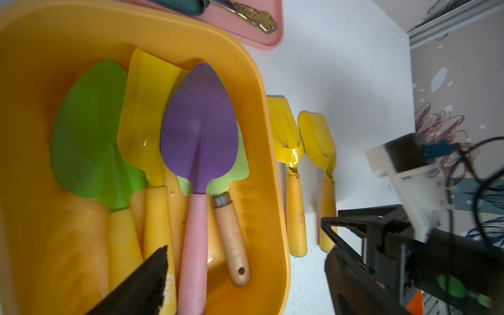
[request] From the wrist camera view, is the purple shovel seen at (200, 126) on the gripper's left side? Write 1 for yes and 0 for no.
[reply] 1
[request] Is the yellow shovel seen at (287, 141) less than 3 inches from the gripper's fingertips? Write 1 for yes and 0 for no.
[reply] 0
[request] Does the pink tray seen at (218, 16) appear on the right-hand side relative to the gripper? Write 1 for yes and 0 for no.
[reply] 0
[request] Suppose you drive the end effector forward by 4 inches. Would you still come up short of the pink tray? Write 1 for yes and 0 for no.
[reply] 1
[request] How much should the hand move up or down, in its own frame, to line up with the purple shovel seen at (200, 126) in inches?
[reply] up: 1.4 inches
